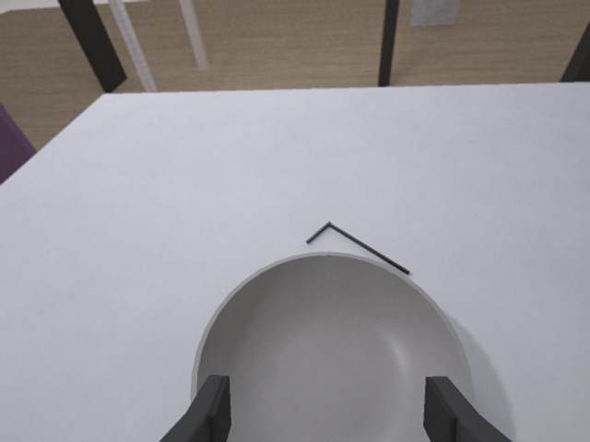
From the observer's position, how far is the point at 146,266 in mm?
263

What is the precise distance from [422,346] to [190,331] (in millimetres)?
146

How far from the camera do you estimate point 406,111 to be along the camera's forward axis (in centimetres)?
39.4

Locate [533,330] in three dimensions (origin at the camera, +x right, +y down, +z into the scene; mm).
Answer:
(146, 67, 203)

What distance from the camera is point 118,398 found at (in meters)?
0.196

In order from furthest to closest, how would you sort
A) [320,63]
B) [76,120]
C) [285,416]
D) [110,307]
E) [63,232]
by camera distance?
[320,63] → [76,120] → [63,232] → [110,307] → [285,416]

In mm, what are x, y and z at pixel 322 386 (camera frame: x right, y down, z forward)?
(15, 94, 187)

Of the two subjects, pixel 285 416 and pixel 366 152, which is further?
pixel 366 152

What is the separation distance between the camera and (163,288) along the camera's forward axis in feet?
0.811

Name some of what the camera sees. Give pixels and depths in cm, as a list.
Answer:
- hex key (359, 243): 25.8 cm
- bowl (329, 352): 20.0 cm

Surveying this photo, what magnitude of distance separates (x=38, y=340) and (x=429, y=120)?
16.21 inches

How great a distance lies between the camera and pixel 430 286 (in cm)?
23.0

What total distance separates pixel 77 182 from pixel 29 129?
2.178 m

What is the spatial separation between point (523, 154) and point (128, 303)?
37.3 cm

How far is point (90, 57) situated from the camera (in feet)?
6.821

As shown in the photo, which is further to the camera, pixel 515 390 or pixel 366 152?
pixel 366 152

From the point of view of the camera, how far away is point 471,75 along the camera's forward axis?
1.983 m

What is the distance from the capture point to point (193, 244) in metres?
0.275
